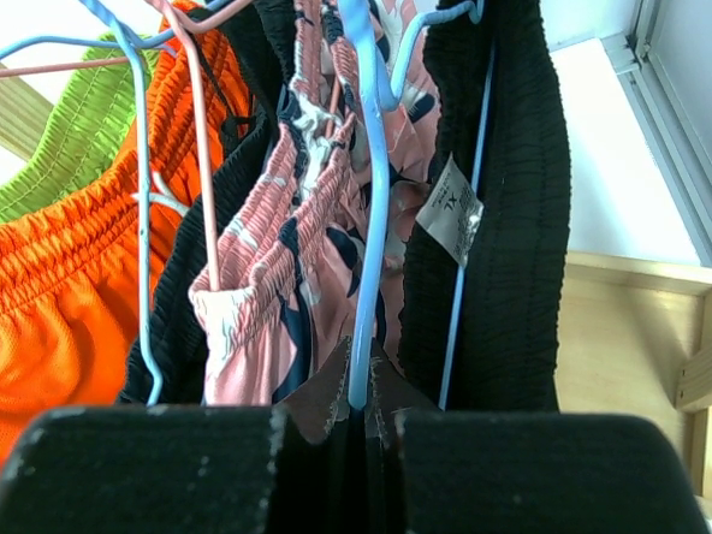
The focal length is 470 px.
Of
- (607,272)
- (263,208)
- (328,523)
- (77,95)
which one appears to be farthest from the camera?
(607,272)

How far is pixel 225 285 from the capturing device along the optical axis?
0.211 m

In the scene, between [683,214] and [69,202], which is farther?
[683,214]

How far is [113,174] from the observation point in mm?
294

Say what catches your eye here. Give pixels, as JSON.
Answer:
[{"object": "blue hanger", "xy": [378, 226]}]

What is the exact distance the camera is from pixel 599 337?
0.535m

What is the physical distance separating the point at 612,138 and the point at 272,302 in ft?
1.931

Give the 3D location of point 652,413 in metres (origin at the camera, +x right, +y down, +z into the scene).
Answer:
(0.312, 0.154, 0.491)

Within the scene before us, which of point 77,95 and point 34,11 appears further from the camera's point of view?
point 34,11

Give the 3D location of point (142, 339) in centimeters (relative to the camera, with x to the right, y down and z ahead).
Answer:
(-9.4, 3.2, 20.8)

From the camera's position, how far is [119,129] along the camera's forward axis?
359mm

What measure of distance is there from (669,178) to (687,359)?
0.238 meters

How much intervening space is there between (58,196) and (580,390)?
527 millimetres

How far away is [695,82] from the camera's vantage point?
0.603 metres

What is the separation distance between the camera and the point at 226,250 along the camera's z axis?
0.726 feet

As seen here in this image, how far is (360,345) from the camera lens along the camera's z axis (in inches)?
4.62

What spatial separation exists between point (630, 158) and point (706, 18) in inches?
6.64

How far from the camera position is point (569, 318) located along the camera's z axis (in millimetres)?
553
